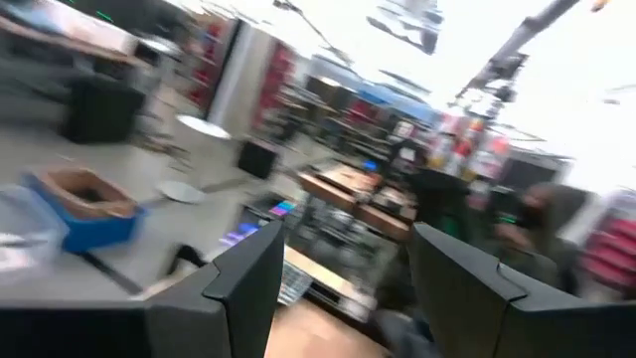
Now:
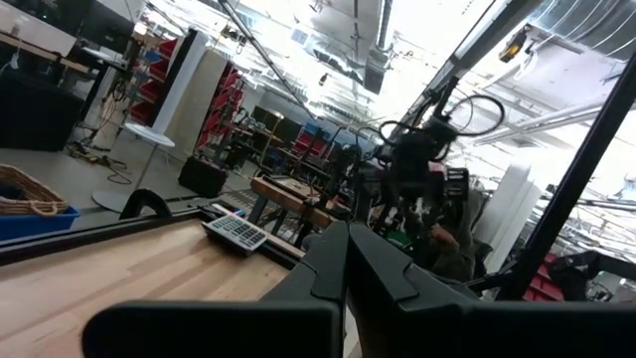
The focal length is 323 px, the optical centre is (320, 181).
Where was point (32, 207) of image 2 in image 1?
[108, 211]
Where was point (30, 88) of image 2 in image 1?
[100, 89]
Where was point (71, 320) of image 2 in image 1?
out of view
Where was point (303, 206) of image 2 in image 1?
[353, 204]
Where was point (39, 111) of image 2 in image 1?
[109, 110]
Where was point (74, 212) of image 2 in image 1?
[144, 212]
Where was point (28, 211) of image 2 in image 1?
[105, 214]
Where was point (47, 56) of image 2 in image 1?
[110, 56]
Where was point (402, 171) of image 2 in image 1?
moved
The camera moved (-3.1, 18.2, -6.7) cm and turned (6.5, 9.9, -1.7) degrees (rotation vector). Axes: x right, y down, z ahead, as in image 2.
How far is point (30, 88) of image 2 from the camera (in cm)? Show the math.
Same point in image 1: (100, 89)
Lens distortion: small
With the camera's turn undone = (100, 89) rotated by (-6.5, -9.9, 1.7) degrees = (18, 109)
Parallax in y = 109 - 88 = 21 px
Pixels from centre = 109 - 181 = -72 px
Depth = (focal length × move down - pixels from centre × move ahead) / parallax = (323 × 18.2 - (-72) × (-6.7)) / 21 = (5878.6 - 482.4) / 21 = 5396.2 / 21 = 257.0 cm
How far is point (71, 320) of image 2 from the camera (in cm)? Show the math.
Same point in image 1: out of view, so can't triangulate
Depth ≈ 34.2 cm
